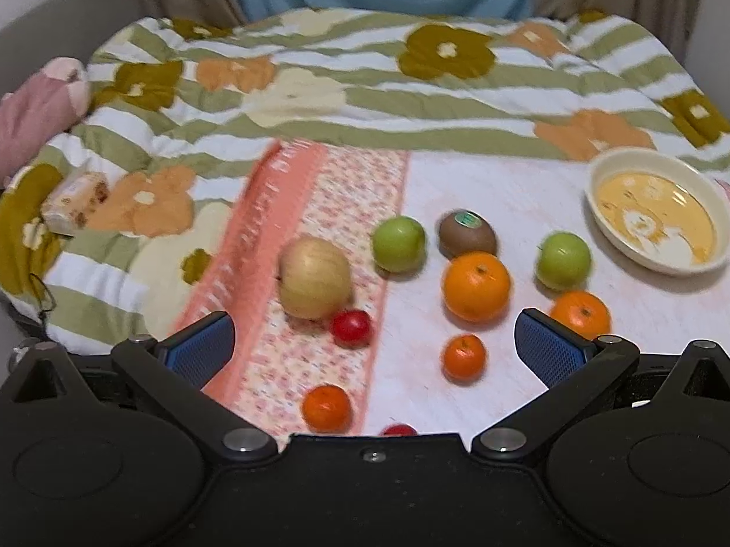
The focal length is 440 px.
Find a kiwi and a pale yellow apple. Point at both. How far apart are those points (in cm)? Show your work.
Kiwi: at (467, 232), depth: about 40.6 cm
Pale yellow apple: at (315, 277), depth: about 35.2 cm
Offset in the image plane: about 14.0 cm
Depth offset = 40.6 - 35.2 = 5.4 cm
Distance = sqrt(offset in the image plane^2 + depth offset^2) = sqrt(14.0^2 + 5.4^2) = 15.0 cm
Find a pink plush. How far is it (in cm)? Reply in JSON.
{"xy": [26, 119], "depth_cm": 77.8}
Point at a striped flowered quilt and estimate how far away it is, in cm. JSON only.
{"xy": [382, 84], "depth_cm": 103.3}
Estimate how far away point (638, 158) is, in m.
0.483
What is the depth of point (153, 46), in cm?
117.7
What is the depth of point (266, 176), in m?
0.519
